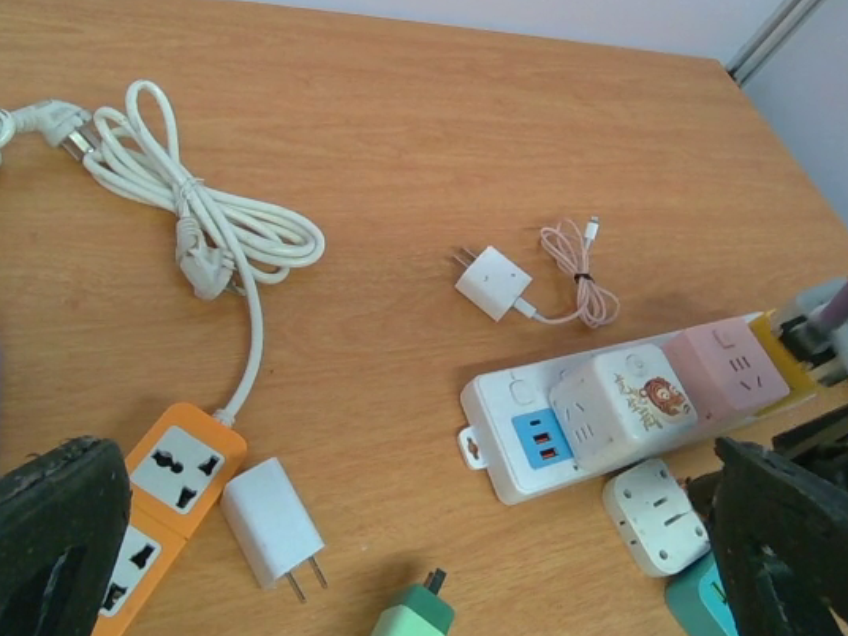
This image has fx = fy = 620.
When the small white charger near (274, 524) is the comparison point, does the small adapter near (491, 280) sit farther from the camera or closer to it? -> Farther.
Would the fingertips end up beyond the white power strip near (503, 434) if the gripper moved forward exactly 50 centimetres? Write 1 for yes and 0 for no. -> 1
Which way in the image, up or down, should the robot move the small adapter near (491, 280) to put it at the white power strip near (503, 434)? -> Down.
